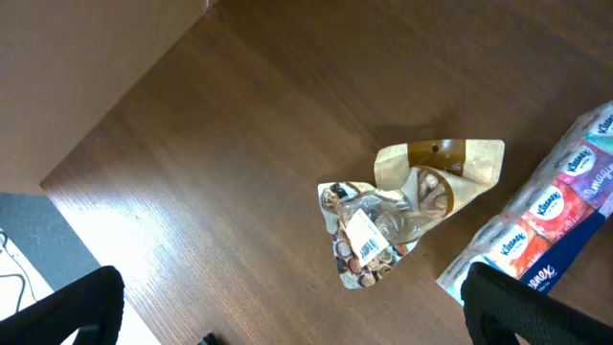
(1) Taking x to grow rightward, would the offset dx = x_centre - x_object for the snack bag at (433, 173) be positive or negative?
Solution: negative
(2) For a product photo, which of the red packet at (558, 210) or the snack bag at (433, 173) would need the bigger light tent?
Solution: the snack bag
(3) If you faced the camera, which of your ears, right or left, would be farther from the red packet at (558, 210)?
Solution: right
